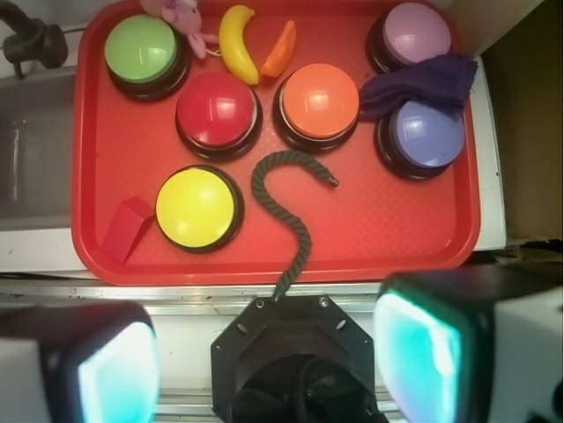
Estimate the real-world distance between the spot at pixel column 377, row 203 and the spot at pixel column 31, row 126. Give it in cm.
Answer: 38 centimetres
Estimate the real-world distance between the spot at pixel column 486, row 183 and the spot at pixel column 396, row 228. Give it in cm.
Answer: 12 centimetres
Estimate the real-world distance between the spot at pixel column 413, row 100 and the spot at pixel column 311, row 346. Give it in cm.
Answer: 24 centimetres
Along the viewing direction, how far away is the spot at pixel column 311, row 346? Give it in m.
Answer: 0.22 metres
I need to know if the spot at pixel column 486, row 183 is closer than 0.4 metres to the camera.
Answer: Yes
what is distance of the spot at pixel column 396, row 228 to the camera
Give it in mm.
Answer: 295 millimetres
